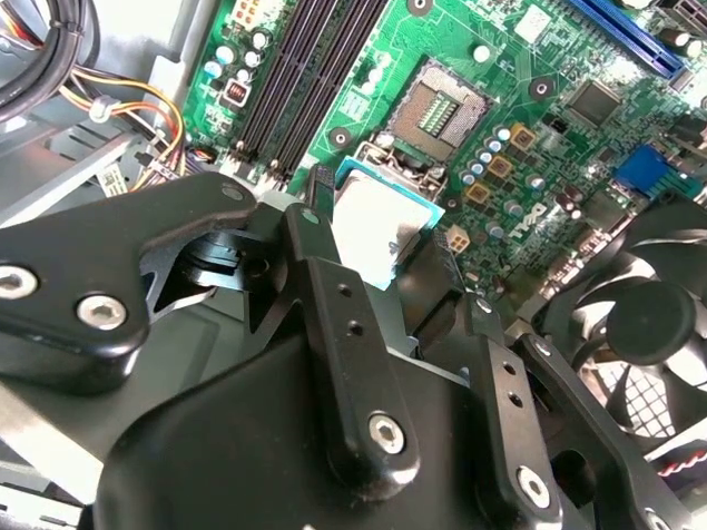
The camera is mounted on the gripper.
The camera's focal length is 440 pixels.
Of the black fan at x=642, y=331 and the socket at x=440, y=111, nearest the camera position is the black fan.
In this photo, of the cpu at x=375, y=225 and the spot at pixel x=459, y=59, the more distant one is the spot at pixel x=459, y=59.
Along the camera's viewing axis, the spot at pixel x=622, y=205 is 24.4 cm out.
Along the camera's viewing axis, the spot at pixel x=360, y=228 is 14.8 cm out.
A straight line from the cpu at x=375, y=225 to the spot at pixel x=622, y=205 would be 17.4 cm long.
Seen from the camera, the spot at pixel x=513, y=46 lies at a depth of 21.1 cm.
